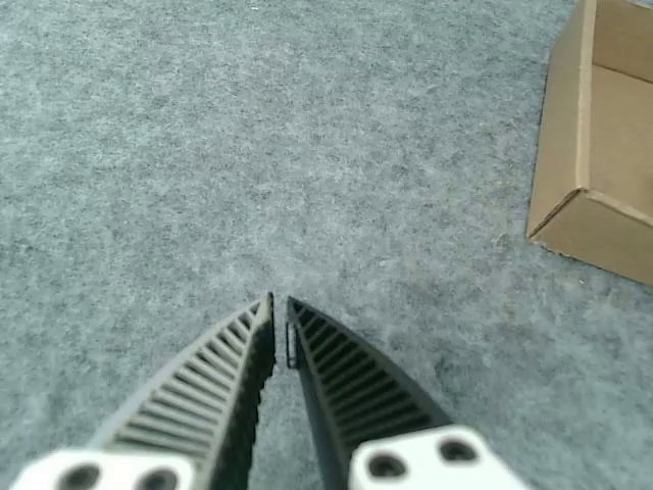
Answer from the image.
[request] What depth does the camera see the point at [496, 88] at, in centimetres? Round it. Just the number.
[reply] 26
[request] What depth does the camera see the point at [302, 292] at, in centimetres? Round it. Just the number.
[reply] 18
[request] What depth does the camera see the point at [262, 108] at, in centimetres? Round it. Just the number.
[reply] 23
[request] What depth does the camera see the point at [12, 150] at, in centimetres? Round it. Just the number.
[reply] 20
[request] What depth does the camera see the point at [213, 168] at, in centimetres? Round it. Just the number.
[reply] 21
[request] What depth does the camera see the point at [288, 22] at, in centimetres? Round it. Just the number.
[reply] 27
